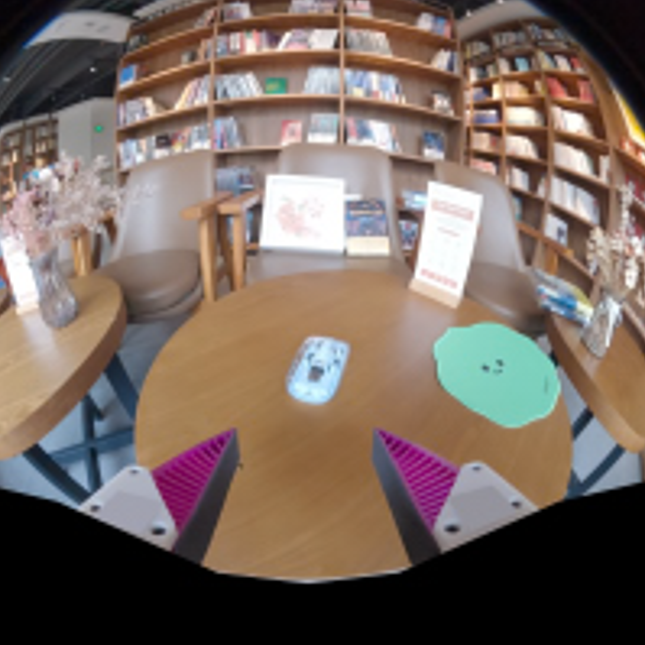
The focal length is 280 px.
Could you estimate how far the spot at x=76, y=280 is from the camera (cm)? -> Around 54.6cm
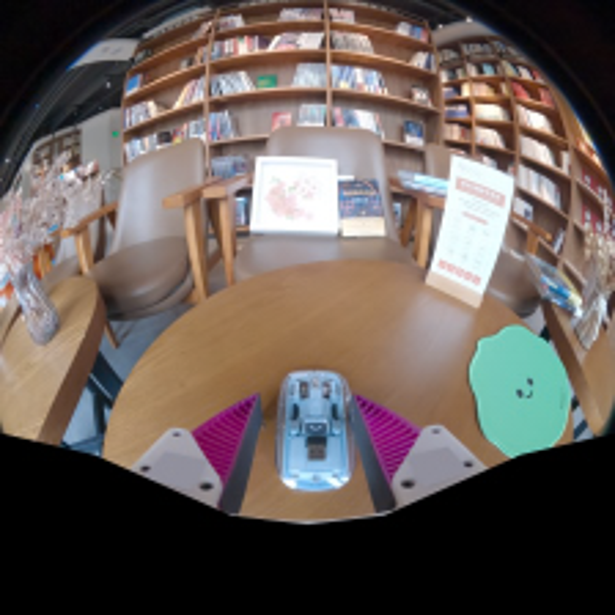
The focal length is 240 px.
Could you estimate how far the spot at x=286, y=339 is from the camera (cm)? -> Around 26.7cm
